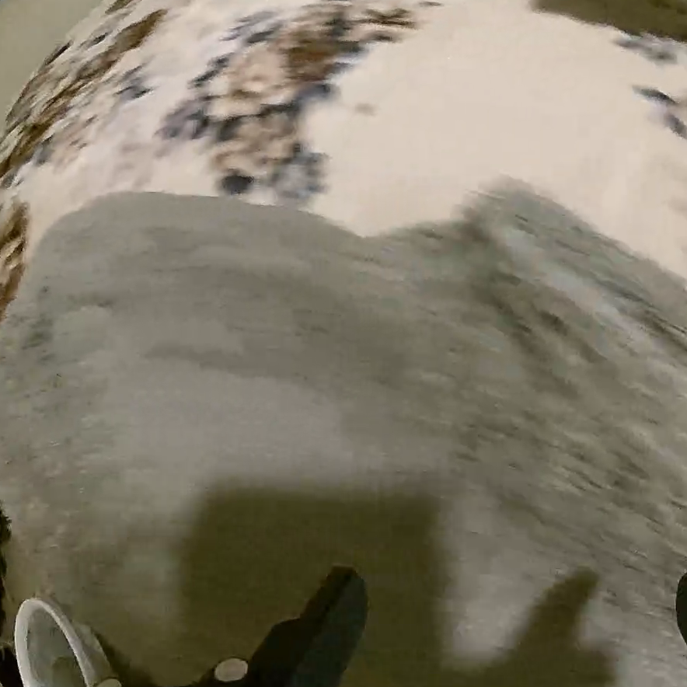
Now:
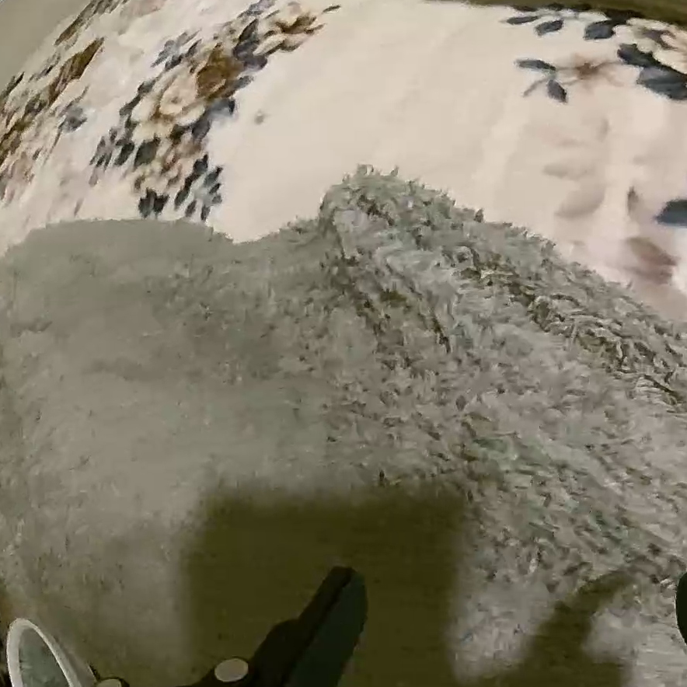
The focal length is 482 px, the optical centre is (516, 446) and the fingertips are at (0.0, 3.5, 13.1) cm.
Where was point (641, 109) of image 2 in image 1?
out of view
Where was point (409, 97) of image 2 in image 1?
[526, 108]
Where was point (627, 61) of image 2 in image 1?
out of view
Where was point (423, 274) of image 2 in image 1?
[581, 300]
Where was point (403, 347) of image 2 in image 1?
[555, 371]
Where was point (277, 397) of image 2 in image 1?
[398, 406]
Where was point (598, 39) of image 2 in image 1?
out of view
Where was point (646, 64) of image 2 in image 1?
out of view
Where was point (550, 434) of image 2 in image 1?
out of view
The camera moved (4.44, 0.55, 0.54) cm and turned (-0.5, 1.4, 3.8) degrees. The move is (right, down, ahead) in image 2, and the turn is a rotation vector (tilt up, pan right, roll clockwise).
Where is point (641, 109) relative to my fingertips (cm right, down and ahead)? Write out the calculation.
Match in image 1: out of view, so can't triangulate
Depth ≈ 18.1 cm
Right of the camera ≈ 5.9 cm
Down from the camera ≈ -15.9 cm
Offset = (right, down, depth) - fingertips = (5.9, -15.9, 18.1) - (0.0, 3.5, 13.1) = (5.9, -19.4, 5.0) cm
Between the fingers? no
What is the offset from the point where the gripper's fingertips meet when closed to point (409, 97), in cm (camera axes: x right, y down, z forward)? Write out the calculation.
Match in image 1: (526, 108)
Lens distortion: too large to triangulate
Depth ≈ 19.4 cm
Right of the camera ≈ -5.5 cm
Down from the camera ≈ -17.8 cm
Offset = (right, down, depth) - fingertips = (-5.5, -17.8, 19.4) - (0.0, 3.5, 13.1) = (-5.5, -21.3, 6.3) cm
Between the fingers? no
